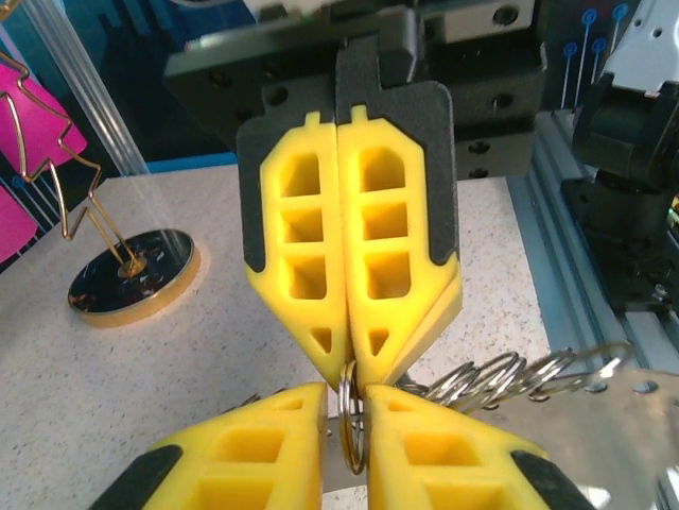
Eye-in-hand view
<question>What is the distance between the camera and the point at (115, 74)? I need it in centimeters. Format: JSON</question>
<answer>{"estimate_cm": 72.8}</answer>
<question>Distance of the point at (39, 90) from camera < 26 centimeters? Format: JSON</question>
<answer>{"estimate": false}</answer>
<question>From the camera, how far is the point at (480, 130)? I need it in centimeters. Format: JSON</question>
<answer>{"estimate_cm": 12.9}</answer>
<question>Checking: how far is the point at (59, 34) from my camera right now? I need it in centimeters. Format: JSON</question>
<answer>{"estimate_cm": 67.1}</answer>
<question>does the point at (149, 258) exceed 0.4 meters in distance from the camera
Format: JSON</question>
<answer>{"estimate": true}</answer>
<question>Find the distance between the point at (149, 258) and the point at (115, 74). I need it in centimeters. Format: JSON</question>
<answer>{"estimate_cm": 42.6}</answer>
